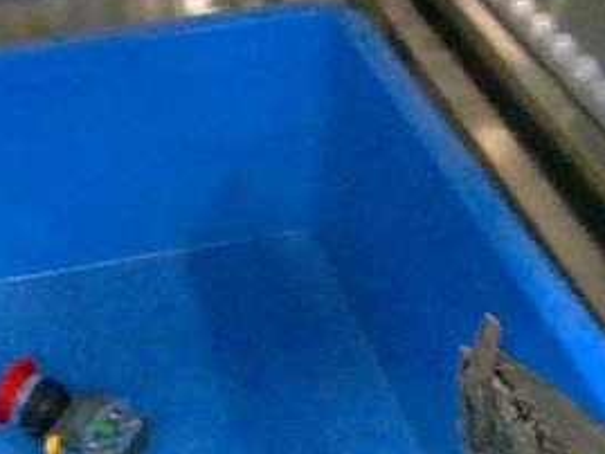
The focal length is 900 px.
Which would the camera see as farther away: the spot at pixel <374, 380> or the red button at <21, 396>?

The spot at pixel <374, 380>, I'd say.

Please report the distance between the lens and the spot at pixel <403, 419>. [centimeters]

Around 51.6cm.

In this picture, how far from the camera is the spot at pixel <25, 385>? [centimeters]

About 46.2cm from the camera.

Which has more distance from the camera: the spot at pixel <520, 279> or the spot at pixel <369, 398>?

Looks like the spot at pixel <369, 398>.

What's the distance to the spot at pixel <79, 266> from the camera position? [centimeters]

Somewhere near 58.9cm.

how far away is the spot at pixel <579, 198> from the camera in this shot
[centimeters]

It's roughly 69.5cm from the lens.

